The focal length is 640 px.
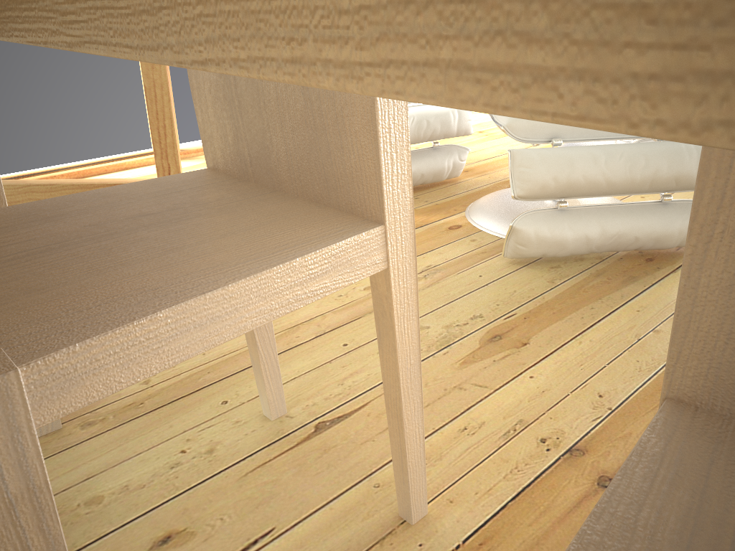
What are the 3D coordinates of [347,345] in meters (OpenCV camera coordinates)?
(-0.04, 0.18, 1.29)

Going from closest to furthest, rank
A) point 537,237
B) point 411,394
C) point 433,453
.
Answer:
1. point 411,394
2. point 433,453
3. point 537,237

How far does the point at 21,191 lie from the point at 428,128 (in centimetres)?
140

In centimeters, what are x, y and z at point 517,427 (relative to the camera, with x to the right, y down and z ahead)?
(24, 28, 103)

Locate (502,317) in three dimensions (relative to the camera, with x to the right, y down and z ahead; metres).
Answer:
(0.29, 0.13, 1.39)

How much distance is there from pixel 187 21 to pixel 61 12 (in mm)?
161

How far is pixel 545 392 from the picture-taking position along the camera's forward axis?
3.68ft

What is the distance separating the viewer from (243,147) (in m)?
0.79

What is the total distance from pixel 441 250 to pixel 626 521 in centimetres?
149

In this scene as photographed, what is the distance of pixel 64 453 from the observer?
1.00 metres

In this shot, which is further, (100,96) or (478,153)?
(478,153)

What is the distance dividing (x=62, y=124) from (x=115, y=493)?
154 cm

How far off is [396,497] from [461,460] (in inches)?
4.9

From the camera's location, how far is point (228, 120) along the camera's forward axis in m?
0.80

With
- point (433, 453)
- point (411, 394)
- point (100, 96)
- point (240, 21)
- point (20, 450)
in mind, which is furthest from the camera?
point (100, 96)

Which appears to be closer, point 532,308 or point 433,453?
point 433,453

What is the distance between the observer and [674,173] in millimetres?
1564

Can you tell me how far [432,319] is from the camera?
138cm

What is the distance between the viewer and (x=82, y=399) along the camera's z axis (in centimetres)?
45

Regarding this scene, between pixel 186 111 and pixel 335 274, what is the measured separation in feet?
7.98

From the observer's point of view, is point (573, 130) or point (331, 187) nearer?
point (331, 187)

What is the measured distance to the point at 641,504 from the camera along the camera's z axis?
289 millimetres

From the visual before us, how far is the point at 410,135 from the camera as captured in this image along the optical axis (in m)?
2.13
